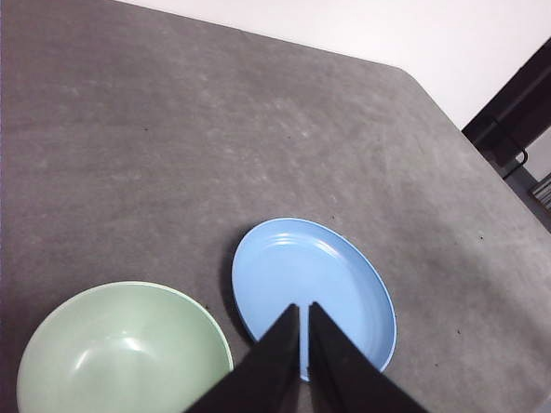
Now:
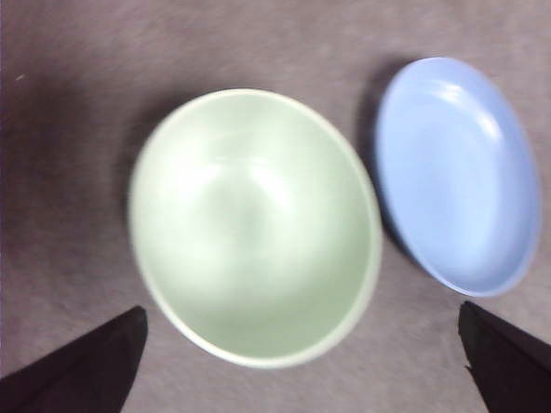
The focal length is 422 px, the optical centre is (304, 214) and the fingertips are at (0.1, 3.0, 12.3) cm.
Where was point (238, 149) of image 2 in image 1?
[103, 331]
